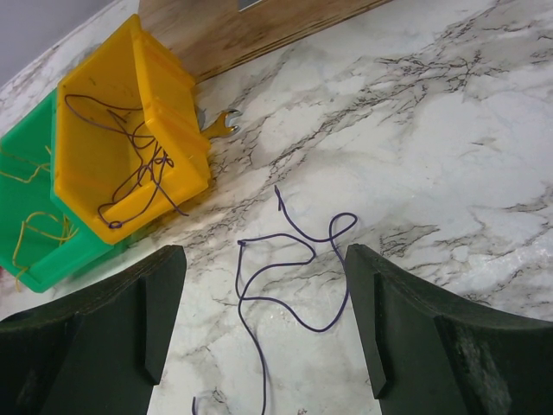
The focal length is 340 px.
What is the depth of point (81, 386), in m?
0.073
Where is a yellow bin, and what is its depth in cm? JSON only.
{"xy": [136, 60], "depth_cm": 29.2}
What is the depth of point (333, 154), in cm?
27.9
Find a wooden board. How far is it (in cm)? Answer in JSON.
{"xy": [213, 38], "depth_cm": 37.9}
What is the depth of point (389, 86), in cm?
27.5
